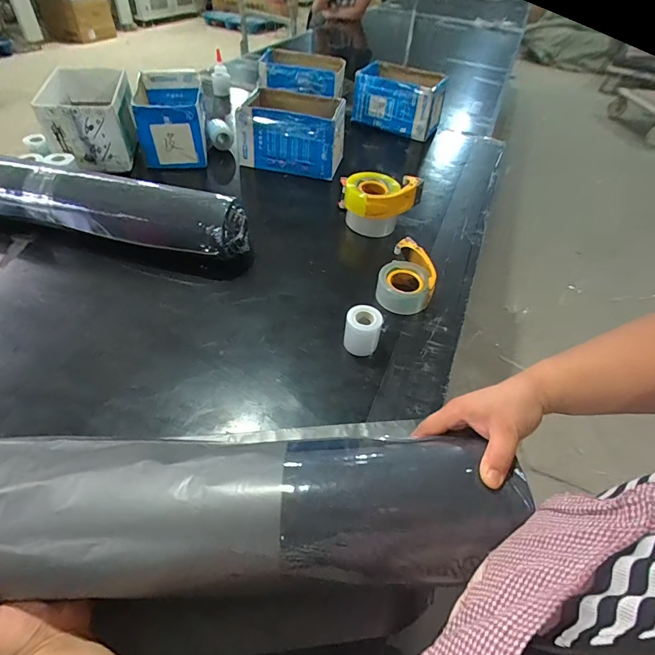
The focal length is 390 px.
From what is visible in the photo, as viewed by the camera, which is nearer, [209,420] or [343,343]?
[209,420]

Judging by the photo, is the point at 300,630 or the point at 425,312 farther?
the point at 425,312

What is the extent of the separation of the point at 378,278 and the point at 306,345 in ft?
0.648

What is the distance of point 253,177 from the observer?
114.1 cm

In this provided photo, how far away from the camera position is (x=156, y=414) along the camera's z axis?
58.6 cm

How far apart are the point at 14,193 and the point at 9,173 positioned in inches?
1.54

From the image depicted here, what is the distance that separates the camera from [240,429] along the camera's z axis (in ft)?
1.875

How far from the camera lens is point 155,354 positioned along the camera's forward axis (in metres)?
0.665

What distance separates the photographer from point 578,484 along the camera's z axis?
4.931ft

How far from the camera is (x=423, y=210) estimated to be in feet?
3.448

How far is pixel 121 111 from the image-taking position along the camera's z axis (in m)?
1.087

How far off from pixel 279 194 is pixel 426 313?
2.021 ft

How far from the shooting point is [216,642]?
405 millimetres

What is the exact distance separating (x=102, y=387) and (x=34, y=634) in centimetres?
34.5

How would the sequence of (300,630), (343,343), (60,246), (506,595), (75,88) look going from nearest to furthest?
(506,595) → (300,630) → (343,343) → (60,246) → (75,88)

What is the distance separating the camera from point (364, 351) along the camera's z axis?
2.232 ft

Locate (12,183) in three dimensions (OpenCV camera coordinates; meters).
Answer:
(-0.651, -0.297, 0.810)

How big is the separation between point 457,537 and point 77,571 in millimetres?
338

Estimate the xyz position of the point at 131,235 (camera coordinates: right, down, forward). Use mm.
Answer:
(-408, -191, 813)

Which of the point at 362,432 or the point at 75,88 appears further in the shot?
the point at 75,88

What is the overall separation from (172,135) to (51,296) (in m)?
0.571

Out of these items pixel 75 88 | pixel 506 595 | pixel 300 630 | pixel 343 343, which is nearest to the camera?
pixel 506 595

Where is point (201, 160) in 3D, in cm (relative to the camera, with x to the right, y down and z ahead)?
(-36.1, -48.0, 112.3)
